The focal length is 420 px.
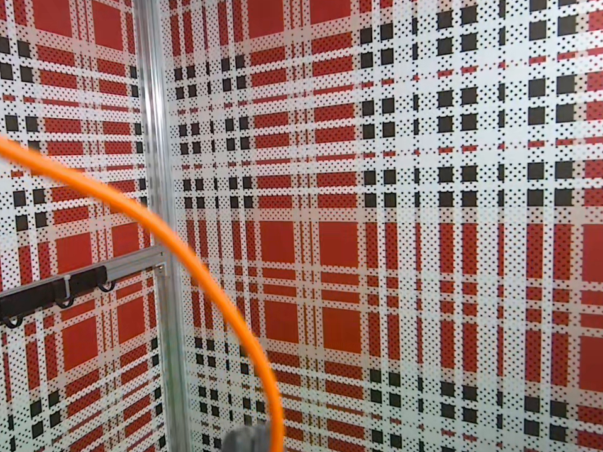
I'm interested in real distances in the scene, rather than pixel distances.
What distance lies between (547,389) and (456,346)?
4.85 inches

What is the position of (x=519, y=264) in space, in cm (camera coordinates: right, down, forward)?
(29.9, 5.0, 63.9)

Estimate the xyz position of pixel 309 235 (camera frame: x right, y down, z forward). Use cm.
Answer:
(1.0, 1.5, 74.9)

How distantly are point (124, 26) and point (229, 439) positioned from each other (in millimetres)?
839

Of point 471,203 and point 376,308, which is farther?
point 376,308

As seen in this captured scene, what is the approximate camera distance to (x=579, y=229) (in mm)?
608

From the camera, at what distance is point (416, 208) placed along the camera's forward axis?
677mm

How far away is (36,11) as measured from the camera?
1.912ft

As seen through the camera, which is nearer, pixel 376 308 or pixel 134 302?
pixel 376 308

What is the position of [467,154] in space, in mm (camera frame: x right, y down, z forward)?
(232, -97, 641)

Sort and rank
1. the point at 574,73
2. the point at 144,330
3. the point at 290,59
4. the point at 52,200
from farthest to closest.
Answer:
the point at 144,330, the point at 290,59, the point at 52,200, the point at 574,73

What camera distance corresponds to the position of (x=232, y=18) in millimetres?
740

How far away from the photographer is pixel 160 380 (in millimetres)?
887

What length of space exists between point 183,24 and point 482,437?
32.77 inches

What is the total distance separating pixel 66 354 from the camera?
2.206ft

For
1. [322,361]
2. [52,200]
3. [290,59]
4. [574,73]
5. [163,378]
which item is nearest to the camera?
[574,73]

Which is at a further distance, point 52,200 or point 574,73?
point 52,200

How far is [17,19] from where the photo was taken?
558mm

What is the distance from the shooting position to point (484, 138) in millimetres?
629

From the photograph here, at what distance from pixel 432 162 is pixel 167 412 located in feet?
2.352

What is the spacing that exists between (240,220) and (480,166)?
1.337 ft

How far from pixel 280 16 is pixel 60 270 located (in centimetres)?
53.9

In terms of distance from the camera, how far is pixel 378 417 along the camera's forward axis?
75.3 centimetres
